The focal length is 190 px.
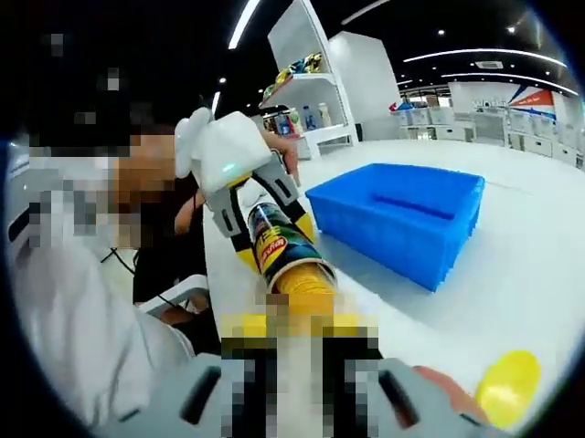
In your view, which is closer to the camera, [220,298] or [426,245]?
[426,245]

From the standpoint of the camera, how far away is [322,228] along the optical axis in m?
0.308

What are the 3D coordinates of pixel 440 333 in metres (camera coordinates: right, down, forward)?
(0.116, 0.096, 0.110)

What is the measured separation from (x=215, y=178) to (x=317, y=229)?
8.99 inches

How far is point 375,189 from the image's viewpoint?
359mm

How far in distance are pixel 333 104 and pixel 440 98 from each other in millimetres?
5072

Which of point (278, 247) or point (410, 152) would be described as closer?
point (278, 247)

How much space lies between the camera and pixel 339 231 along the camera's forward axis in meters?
0.264

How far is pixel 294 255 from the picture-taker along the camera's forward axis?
0.168 m

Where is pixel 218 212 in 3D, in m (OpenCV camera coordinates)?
(-0.096, -0.009, 0.205)

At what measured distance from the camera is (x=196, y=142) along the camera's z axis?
137 mm

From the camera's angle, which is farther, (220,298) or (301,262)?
(220,298)

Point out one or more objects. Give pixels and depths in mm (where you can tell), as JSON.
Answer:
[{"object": "lid", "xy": [508, 388]}, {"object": "chips", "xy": [307, 278], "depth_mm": 142}, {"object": "can", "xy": [273, 240], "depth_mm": 201}, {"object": "blue box", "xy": [402, 219], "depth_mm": 151}]

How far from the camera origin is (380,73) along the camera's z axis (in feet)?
7.157

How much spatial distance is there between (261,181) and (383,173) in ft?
0.766

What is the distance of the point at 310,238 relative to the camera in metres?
0.251

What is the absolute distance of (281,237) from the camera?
7.95 inches

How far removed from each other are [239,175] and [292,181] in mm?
99
